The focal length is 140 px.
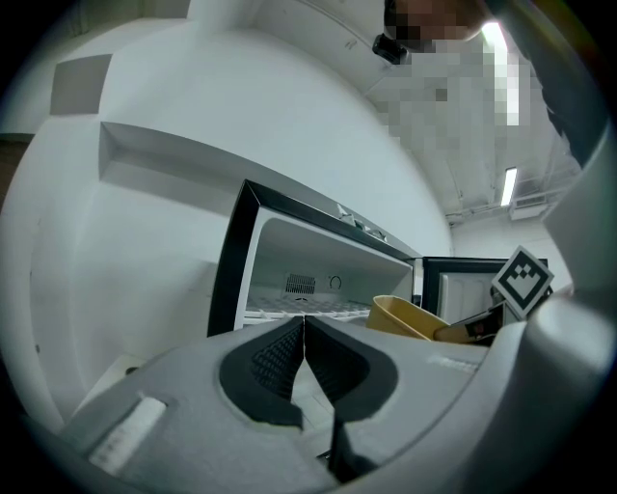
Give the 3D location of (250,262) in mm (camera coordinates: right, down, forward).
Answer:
(-50, 15, 120)

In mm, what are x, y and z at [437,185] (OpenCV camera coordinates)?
(2290, -1063, 1971)

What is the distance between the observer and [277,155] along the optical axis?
0.46 m

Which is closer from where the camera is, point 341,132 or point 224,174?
point 224,174

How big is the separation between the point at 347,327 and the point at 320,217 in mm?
123

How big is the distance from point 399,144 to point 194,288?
2.10m

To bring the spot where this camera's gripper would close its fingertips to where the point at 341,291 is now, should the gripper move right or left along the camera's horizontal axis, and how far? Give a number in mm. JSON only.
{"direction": "right", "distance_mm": 103}

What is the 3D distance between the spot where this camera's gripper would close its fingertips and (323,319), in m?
0.01

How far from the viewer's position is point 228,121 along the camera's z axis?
0.37 metres

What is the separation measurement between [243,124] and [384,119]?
1.77 meters

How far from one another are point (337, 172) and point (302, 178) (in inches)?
8.26

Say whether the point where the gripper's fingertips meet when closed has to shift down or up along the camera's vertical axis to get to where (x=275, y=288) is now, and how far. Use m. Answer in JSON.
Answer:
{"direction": "down", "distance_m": 0.052}

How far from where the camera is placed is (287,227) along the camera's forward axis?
161 mm

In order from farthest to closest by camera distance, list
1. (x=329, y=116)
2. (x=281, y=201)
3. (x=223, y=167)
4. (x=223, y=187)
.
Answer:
(x=329, y=116) > (x=223, y=187) > (x=223, y=167) > (x=281, y=201)

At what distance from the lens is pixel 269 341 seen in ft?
0.23

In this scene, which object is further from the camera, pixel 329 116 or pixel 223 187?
pixel 329 116

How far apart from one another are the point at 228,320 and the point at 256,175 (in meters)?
0.50

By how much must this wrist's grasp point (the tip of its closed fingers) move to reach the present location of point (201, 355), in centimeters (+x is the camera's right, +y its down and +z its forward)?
(-5.7, -0.2, -6.1)

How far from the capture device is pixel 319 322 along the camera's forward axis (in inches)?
3.72

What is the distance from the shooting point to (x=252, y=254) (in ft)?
0.40

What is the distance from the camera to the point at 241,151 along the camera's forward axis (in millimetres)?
391

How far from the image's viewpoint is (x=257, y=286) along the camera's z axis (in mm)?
326

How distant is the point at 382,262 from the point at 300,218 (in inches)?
8.55

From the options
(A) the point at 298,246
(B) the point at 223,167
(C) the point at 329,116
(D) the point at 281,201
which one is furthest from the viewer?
(C) the point at 329,116

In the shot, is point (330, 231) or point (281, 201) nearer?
point (281, 201)

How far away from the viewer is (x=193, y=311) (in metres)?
0.40

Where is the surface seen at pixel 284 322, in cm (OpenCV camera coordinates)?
(-1.7, 5.5, 9.6)
